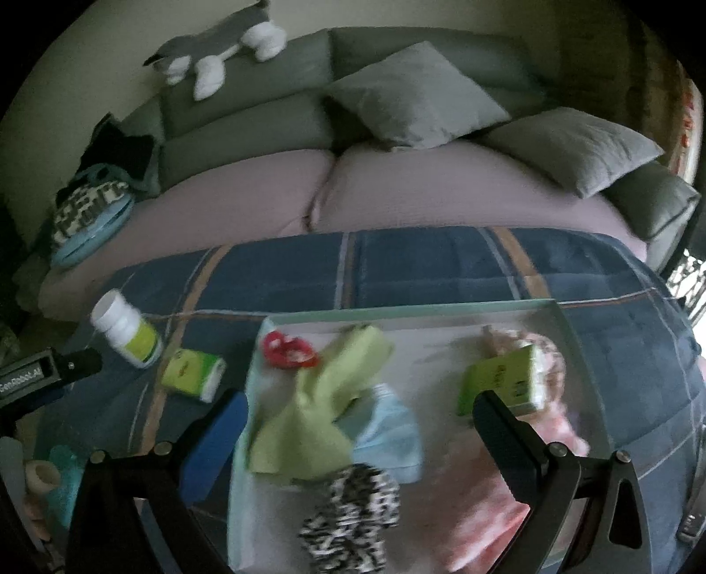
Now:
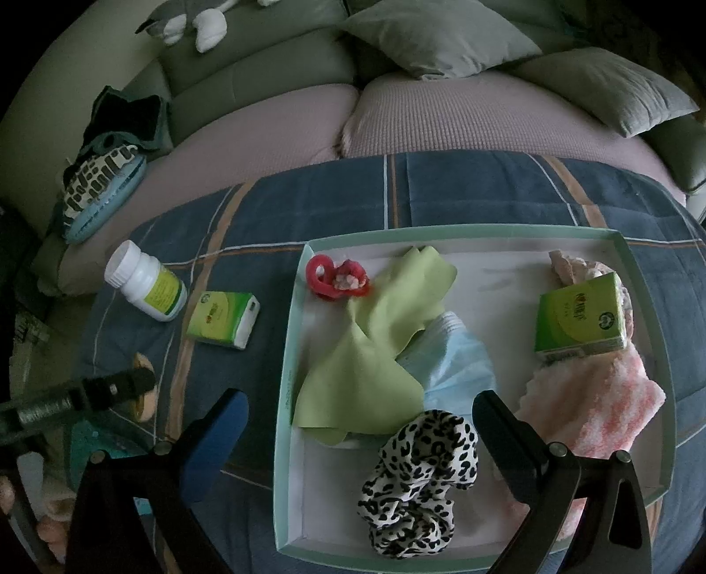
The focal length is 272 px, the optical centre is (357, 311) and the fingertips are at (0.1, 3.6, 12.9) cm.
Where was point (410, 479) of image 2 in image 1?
[337, 517]
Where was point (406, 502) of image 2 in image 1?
[340, 538]
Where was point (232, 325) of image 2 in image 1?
[201, 381]
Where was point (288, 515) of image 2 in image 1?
[241, 545]
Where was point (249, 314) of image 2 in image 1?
[216, 373]
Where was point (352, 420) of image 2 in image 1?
[295, 468]
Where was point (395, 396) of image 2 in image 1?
[329, 451]
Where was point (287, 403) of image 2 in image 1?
[243, 452]
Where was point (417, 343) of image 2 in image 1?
[351, 409]
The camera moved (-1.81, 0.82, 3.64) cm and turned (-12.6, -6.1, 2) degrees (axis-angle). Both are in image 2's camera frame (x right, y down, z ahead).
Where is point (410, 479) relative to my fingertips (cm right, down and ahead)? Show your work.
In image 1: (337, 517)
Lens distortion: too large to triangulate
Depth ≈ 11.1 cm
Right of the camera ≈ 2.5 cm
Down from the camera ≈ 8.1 cm
From the fingertips = (right, down, depth) − fingertips = (2.5, 8.1, 11.1) − (0.1, 3.6, 12.9) = (2.4, 4.5, -1.8) cm
Between the fingers? no
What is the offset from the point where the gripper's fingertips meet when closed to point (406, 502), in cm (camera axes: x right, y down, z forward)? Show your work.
In image 1: (340, 538)
Lens distortion: too large to triangulate
Depth ≈ 12.3 cm
Right of the camera ≈ 2.7 cm
Down from the camera ≈ 10.7 cm
From the fingertips = (right, down, depth) − fingertips = (2.7, 10.7, 12.3) − (0.1, 3.6, 12.9) = (2.6, 7.1, -0.6) cm
Between the fingers? no
